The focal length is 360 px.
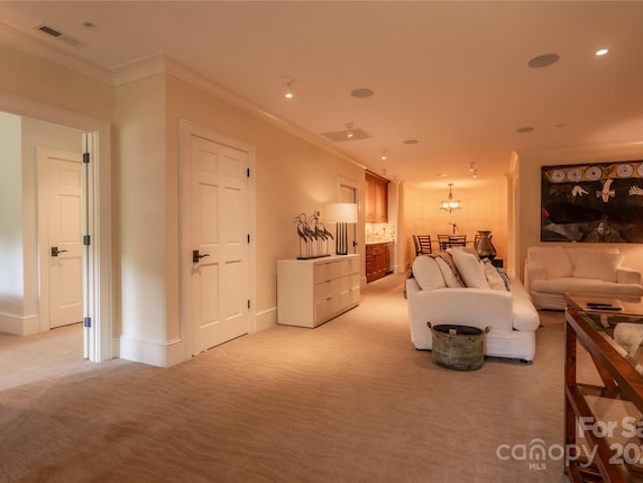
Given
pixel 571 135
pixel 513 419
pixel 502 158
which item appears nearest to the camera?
pixel 513 419

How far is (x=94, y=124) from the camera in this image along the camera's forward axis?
3.22 meters

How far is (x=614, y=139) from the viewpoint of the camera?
540cm

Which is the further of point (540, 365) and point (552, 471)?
point (540, 365)

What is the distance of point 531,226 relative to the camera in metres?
6.22

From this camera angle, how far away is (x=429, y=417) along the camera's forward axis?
2226 millimetres

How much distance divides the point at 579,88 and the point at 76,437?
505 cm

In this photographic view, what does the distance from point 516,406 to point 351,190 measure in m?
5.16

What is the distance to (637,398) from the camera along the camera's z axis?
0.81m

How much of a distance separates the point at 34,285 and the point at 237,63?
351cm

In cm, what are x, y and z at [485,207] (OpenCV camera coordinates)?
(542, -113, 1153)

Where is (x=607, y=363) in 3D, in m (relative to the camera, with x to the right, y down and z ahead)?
(0.86, 0.37, 1.04)

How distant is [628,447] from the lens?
4.05 feet

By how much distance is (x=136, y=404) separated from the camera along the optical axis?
2.49 meters

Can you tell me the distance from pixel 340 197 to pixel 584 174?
4.11 m

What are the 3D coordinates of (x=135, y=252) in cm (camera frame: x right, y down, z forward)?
(-169, 10, 331)

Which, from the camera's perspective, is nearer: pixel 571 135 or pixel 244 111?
pixel 244 111

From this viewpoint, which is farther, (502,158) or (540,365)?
(502,158)

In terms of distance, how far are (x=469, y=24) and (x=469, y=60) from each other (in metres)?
0.54

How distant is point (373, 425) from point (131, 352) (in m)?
2.38

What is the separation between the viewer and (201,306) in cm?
351

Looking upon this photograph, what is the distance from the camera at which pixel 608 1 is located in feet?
7.29

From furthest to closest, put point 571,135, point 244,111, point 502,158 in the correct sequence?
1. point 502,158
2. point 571,135
3. point 244,111
